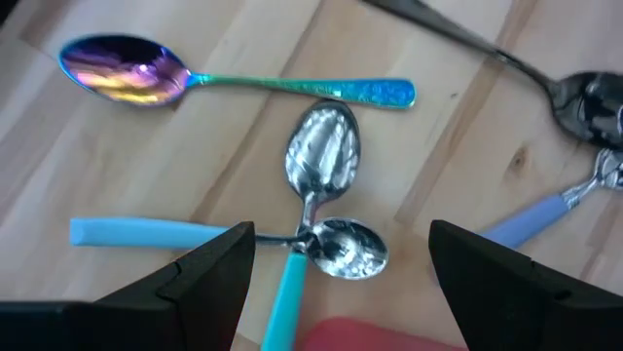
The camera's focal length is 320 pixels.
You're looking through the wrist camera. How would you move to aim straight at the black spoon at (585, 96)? 14.0 centimeters right; 3.9 centimeters up
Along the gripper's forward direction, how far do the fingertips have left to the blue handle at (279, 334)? 2.6 centimeters
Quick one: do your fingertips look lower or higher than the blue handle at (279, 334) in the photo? higher
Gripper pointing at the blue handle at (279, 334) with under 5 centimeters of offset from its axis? no
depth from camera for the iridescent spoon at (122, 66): 15.1 centimeters
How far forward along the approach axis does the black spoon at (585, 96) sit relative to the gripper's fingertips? 8.2 centimeters
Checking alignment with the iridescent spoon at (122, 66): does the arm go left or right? left
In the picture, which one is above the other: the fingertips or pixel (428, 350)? the fingertips
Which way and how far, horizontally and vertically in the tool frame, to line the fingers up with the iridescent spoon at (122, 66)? 10.3 centimeters left; 5.5 centimeters up
